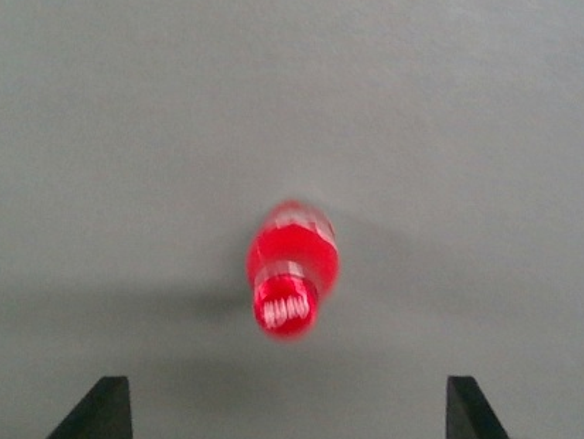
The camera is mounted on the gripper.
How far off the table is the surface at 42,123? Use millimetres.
0 millimeters
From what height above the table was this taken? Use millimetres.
395 millimeters
